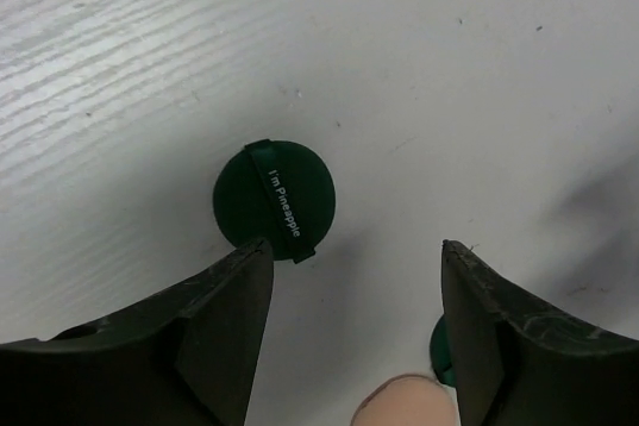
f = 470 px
Splitting the image with a vertical line between the green disc at pixel column 274, row 192 and the peach round disc at pixel column 402, row 425, is the green disc at pixel column 274, row 192 in the right or left part?
left
In Hebrew reading order, which of the green disc at pixel column 274, row 192 or the peach round disc at pixel column 402, row 425 would be read first?
the peach round disc
